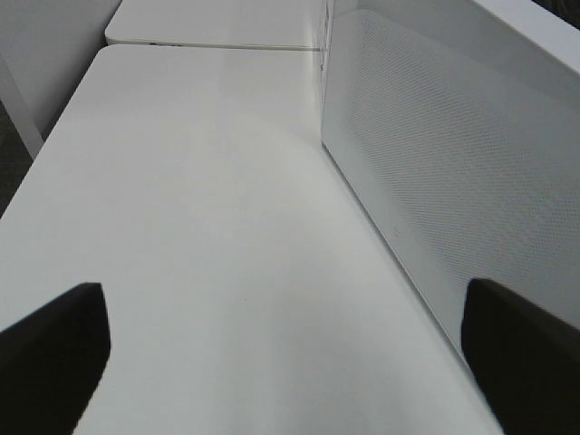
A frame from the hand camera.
distance from the microwave door at pixel (x=453, y=163) to the spot at (x=566, y=105) (cm) ... 9.0
estimated depth of the microwave door at pixel (x=453, y=163) (cm) ... 28.3
farther of the spot at (x=149, y=333) and the spot at (x=337, y=239) ... spot at (x=337, y=239)
measured depth of the spot at (x=566, y=105) (cm) ... 19.7
camera depth of the spot at (x=389, y=208) (cm) ... 37.6
the spot at (x=506, y=219)-the spot at (x=154, y=19) closer to camera ... spot at (x=506, y=219)
the spot at (x=154, y=19) to the spot at (x=459, y=269) dist (cm) ... 57.1
lens-to-spot at (x=459, y=269) distance (cm) ... 30.9
